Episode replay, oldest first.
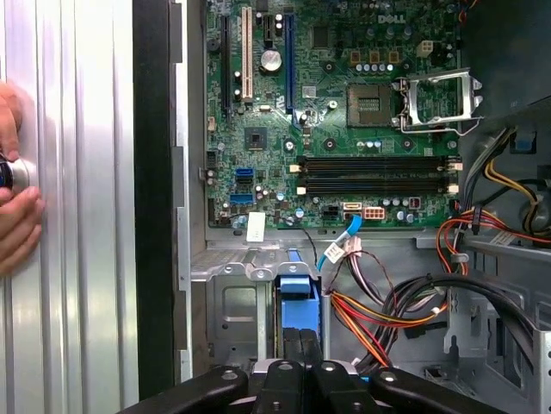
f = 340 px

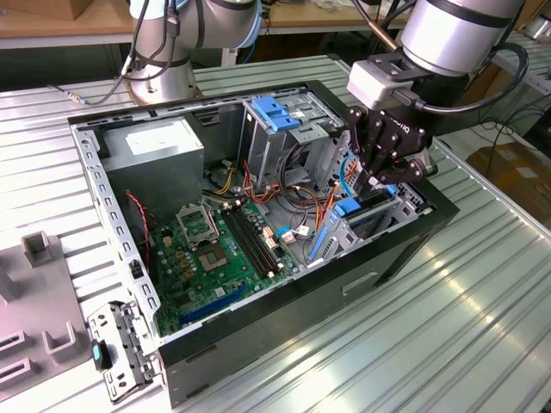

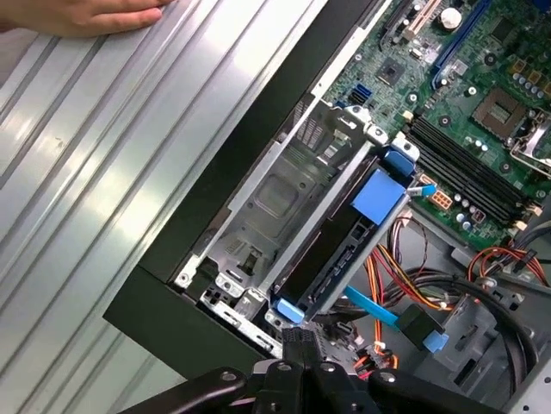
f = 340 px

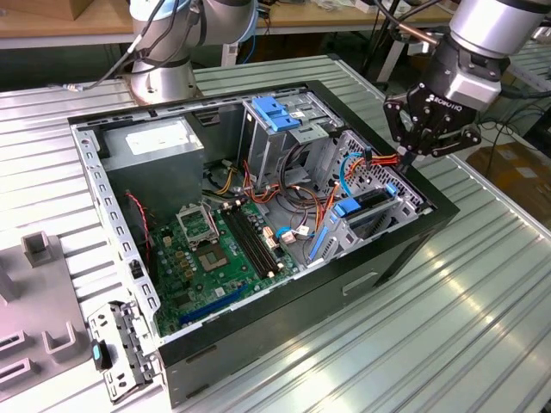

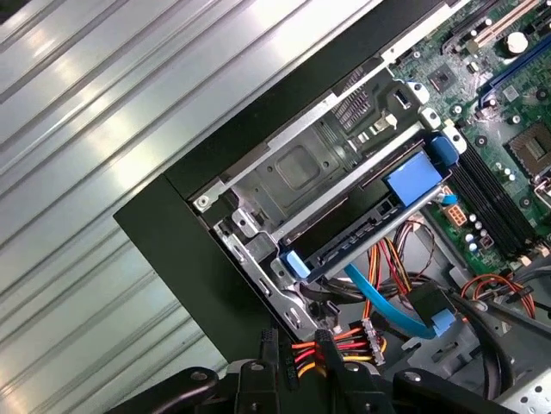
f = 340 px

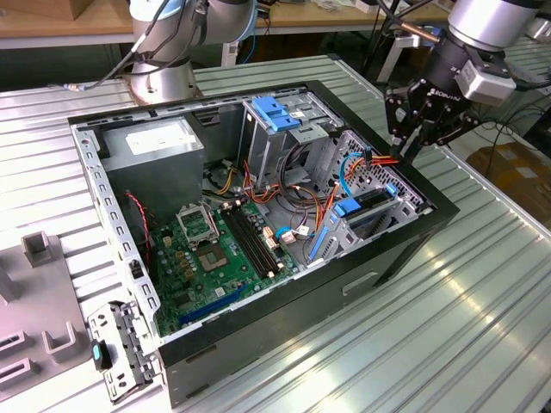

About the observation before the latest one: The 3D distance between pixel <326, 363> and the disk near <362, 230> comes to 9.8 cm.
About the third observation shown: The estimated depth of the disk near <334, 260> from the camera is 20.1 cm.
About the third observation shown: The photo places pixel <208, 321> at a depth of 18.2 cm.
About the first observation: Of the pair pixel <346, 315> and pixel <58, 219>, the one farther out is pixel <58, 219>.
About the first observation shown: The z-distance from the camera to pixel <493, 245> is 27.2 cm.
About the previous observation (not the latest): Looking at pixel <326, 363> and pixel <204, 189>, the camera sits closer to pixel <326, 363>.
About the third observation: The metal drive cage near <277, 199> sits 35.3 cm from the camera.
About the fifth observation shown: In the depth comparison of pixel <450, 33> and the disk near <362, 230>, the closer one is the disk near <362, 230>.
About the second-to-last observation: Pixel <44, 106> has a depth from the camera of 34.7 cm.
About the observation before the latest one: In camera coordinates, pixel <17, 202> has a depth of 35.4 cm.
